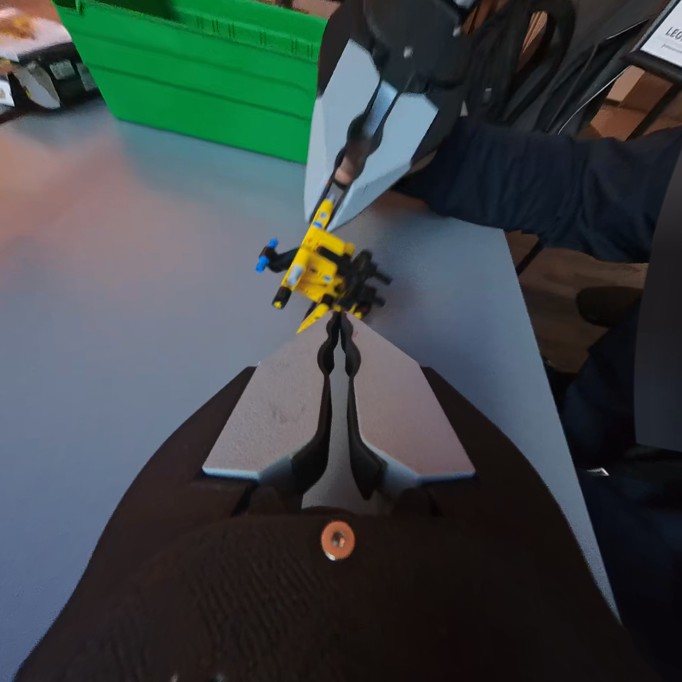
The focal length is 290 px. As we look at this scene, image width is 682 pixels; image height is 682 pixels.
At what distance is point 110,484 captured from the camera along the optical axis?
0.482ft

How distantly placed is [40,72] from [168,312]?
1.185 feet

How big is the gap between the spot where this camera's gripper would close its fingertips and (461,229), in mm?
262

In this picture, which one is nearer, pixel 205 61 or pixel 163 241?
pixel 163 241

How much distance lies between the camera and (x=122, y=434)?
161mm

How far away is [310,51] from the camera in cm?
41.7

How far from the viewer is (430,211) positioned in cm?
35.1

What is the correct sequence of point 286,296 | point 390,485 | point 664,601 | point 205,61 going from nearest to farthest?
point 390,485, point 286,296, point 664,601, point 205,61

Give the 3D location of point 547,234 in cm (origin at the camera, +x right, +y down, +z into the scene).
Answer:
(25.8, -13.3, 35.8)

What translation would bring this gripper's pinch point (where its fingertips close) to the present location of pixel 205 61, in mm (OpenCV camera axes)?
(-137, -269, 138)

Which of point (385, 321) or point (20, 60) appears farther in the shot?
point (20, 60)

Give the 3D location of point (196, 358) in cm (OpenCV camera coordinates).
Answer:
(-9.8, 1.2, 19.4)

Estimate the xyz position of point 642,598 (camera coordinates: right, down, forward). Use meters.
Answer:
(0.241, 0.206, 0.229)

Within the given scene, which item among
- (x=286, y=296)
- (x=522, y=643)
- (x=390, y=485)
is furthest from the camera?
(x=286, y=296)

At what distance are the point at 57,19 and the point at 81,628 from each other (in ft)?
13.431

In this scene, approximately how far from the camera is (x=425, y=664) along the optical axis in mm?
38

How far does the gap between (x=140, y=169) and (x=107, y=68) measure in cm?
11.9

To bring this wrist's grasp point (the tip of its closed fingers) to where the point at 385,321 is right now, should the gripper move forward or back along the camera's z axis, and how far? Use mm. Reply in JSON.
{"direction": "forward", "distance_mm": 86}

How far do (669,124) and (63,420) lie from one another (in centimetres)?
631.1

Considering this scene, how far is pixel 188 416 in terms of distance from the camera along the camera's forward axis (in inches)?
6.76

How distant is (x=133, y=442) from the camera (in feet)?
0.524

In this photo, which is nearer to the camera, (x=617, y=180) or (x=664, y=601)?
(x=664, y=601)

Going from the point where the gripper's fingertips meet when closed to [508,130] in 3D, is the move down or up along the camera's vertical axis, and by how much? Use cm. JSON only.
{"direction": "up", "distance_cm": 21.1}

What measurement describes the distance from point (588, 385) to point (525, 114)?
96.7 cm

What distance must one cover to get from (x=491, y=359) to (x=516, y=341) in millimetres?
37

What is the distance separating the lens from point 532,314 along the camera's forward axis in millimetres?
1433

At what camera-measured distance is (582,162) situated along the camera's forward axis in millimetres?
313
